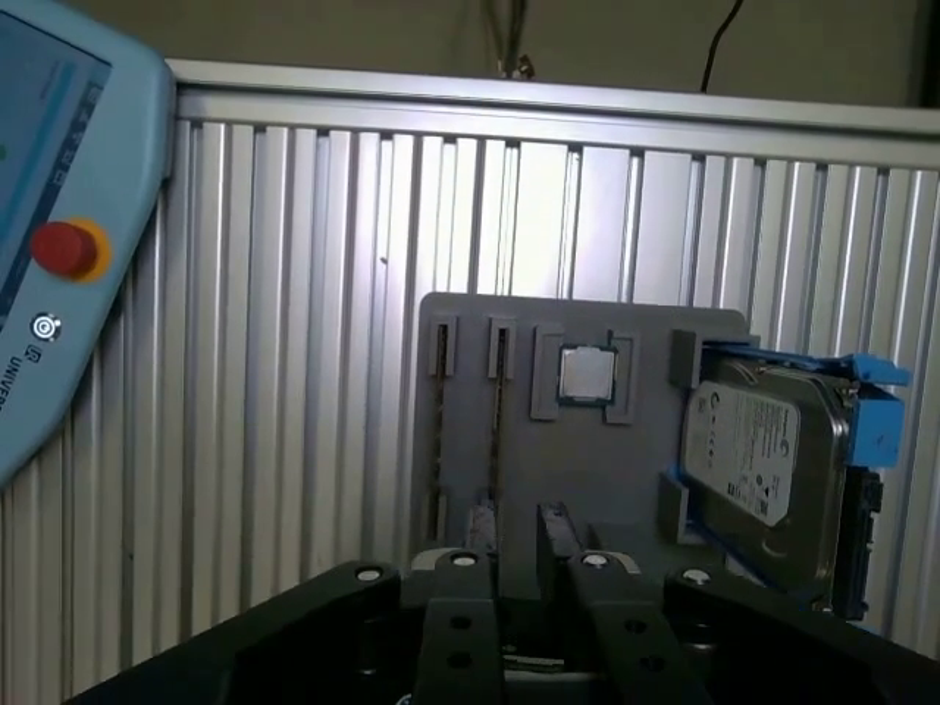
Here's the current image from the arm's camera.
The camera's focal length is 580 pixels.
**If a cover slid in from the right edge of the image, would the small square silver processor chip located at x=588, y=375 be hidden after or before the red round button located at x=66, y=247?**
Before.

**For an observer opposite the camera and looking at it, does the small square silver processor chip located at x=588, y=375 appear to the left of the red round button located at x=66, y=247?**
Yes.

